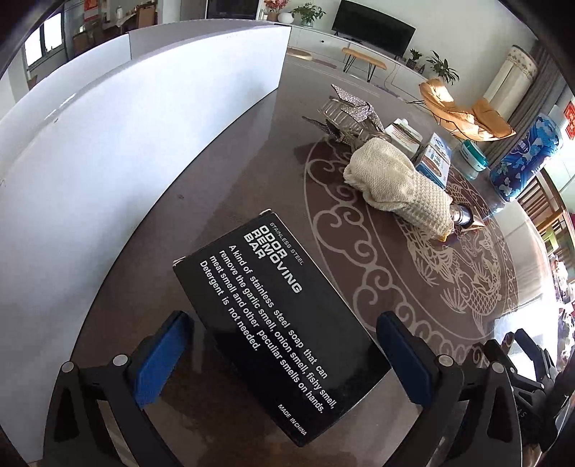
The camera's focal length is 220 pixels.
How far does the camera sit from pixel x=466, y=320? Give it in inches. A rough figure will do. 6
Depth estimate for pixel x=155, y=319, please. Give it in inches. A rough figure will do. 5
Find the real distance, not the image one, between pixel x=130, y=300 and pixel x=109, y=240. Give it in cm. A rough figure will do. 4
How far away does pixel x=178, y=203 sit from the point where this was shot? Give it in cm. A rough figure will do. 15
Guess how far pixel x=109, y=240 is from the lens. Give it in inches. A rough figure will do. 4
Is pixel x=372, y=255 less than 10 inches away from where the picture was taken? yes
